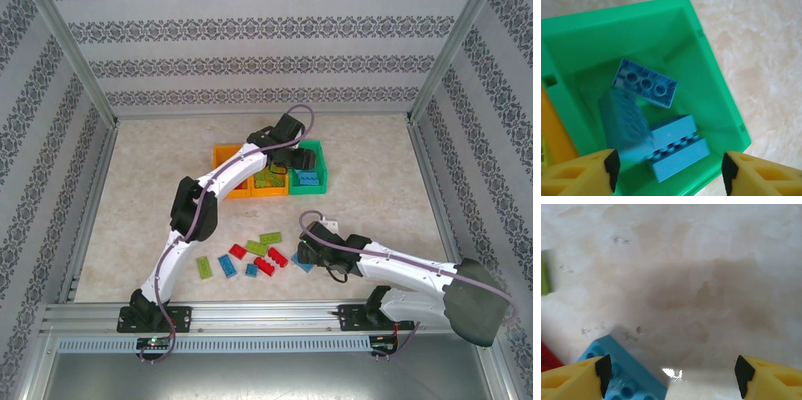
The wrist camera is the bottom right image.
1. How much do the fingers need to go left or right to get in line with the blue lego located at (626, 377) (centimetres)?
left: 3.0 centimetres
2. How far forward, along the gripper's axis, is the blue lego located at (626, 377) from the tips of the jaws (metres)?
0.006 metres
